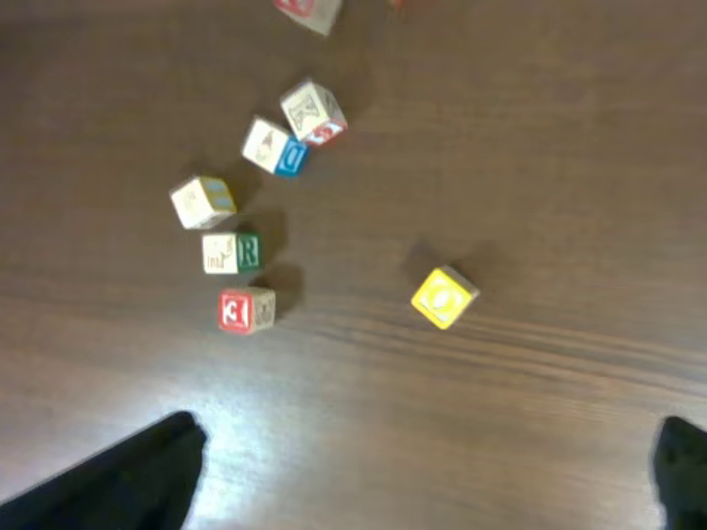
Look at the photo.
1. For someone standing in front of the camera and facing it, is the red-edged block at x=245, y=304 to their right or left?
Right
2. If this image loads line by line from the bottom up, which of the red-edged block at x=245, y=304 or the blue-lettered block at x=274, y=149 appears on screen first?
The red-edged block
